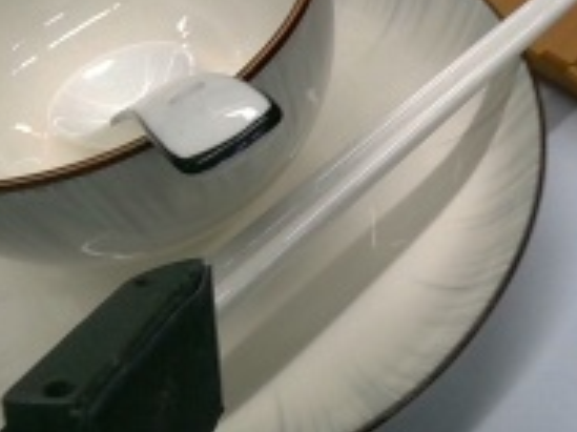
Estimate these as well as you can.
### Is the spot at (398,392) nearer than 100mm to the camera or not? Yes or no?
No.

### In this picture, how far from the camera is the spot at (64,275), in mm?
Approx. 201mm.

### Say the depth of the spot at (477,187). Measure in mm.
Approx. 174mm.

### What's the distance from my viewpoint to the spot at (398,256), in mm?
Approx. 177mm.

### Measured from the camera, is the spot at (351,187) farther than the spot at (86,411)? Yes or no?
Yes.

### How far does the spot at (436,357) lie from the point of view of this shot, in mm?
Approx. 136mm.

